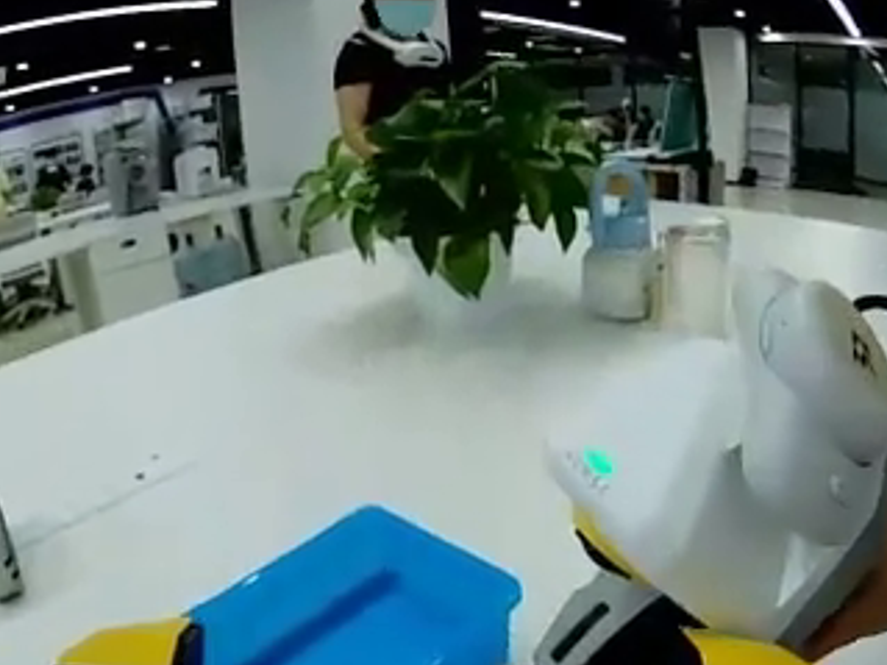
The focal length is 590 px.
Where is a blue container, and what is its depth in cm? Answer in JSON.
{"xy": [360, 641], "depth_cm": 31.1}
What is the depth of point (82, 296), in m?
2.519
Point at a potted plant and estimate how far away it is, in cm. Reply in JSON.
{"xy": [476, 157], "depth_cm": 63.5}
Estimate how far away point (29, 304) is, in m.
3.673
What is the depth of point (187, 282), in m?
3.312
